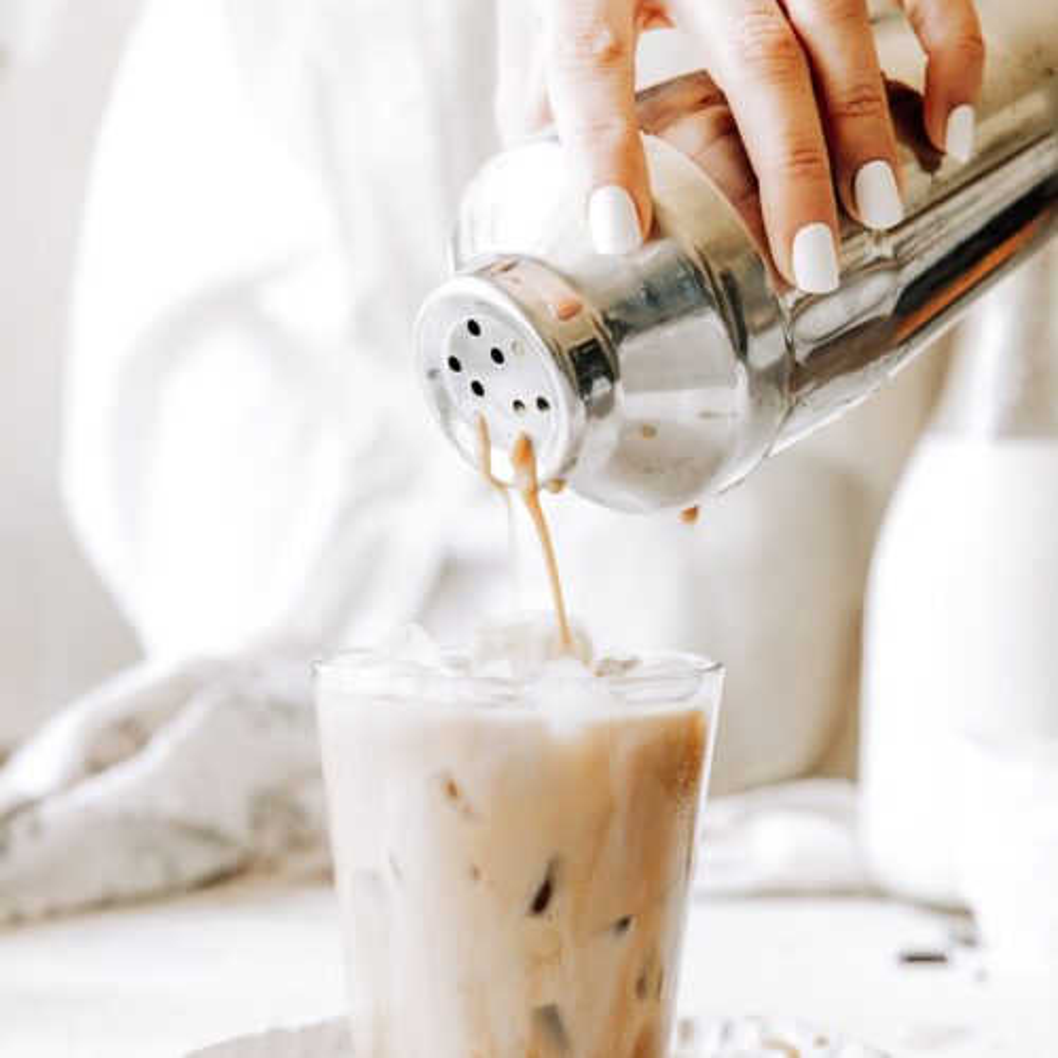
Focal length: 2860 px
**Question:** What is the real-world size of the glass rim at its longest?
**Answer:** About 8.6 cm

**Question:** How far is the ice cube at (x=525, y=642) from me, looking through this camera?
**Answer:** About 59.9 cm

